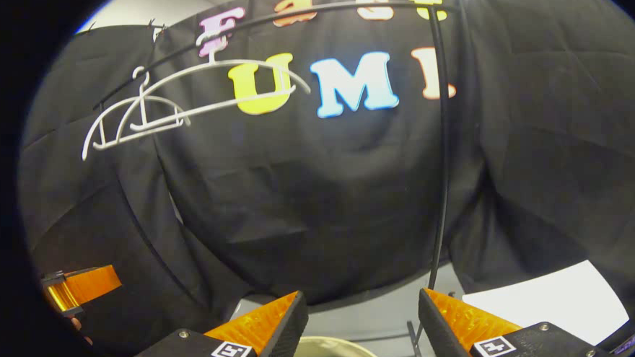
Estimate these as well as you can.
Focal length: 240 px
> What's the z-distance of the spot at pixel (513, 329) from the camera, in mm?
approx. 56 millimeters
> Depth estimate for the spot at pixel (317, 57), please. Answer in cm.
approx. 88.9 centimeters
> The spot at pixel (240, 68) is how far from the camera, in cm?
approx. 93.2 centimeters
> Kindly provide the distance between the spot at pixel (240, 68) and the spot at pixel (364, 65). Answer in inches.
approx. 22.3 inches
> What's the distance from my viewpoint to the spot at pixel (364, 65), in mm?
approx. 879 millimeters
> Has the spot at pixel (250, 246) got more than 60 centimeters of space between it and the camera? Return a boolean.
true
